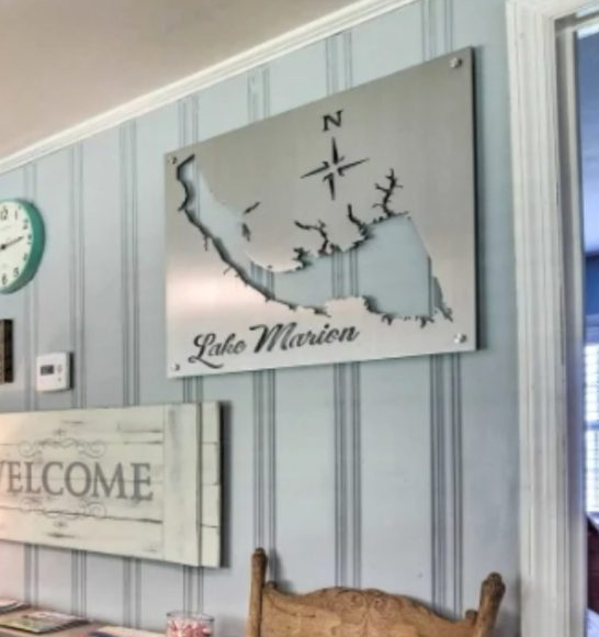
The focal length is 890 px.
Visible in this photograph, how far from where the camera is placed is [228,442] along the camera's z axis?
2.13m

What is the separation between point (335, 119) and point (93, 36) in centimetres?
59

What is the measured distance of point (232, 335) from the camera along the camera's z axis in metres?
2.12

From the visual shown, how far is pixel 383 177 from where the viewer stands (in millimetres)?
1861

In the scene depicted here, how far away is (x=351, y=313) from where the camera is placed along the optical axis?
6.21 ft

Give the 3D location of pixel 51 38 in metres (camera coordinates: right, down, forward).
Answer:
(-0.57, -0.64, 2.05)

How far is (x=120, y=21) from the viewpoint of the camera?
197cm

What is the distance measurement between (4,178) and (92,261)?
0.59m

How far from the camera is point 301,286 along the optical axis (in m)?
2.01

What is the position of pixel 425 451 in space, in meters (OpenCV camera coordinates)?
(0.25, 0.26, 1.77)

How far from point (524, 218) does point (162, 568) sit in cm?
125

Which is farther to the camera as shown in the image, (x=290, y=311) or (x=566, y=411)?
(x=290, y=311)

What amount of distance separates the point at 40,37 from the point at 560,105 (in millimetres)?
1163

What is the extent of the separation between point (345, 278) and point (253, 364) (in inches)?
12.4

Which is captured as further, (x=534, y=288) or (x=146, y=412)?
(x=146, y=412)

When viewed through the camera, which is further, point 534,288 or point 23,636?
point 23,636

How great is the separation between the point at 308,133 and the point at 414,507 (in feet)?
2.80

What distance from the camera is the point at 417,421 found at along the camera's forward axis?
1.79 metres

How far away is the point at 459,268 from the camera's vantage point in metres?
1.73

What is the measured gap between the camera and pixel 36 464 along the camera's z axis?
8.44ft

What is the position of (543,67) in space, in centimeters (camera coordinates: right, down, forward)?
(45, -46, 166)
